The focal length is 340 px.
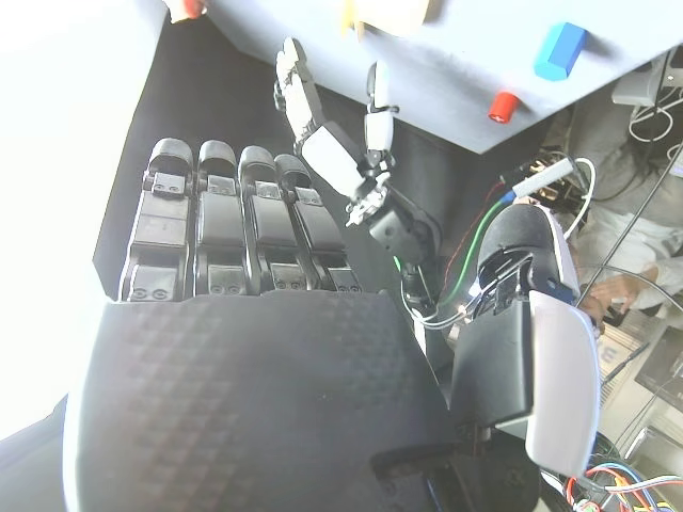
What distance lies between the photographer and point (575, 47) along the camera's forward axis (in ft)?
0.884

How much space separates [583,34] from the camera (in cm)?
27.0
